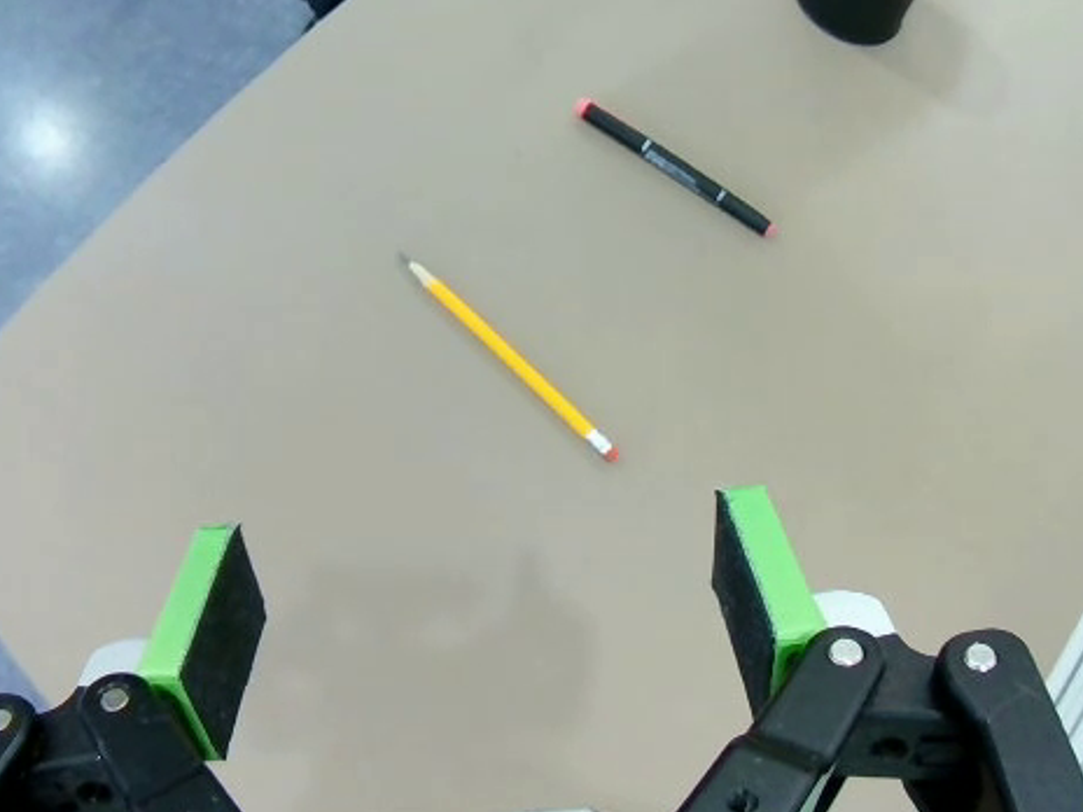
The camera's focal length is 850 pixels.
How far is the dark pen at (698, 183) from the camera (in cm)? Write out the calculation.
Real span ≈ 14.0 cm
Opposite edges: (578, 103), (776, 235)
Span in the image = √((776 - 578)² + (235 - 103)²) = 238 px
Distance = focal length × real span / span in the image = 850 × 14.0 / 238 = 50.0 cm
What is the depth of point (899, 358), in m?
0.44
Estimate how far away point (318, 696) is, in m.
0.39
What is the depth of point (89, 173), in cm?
158.9
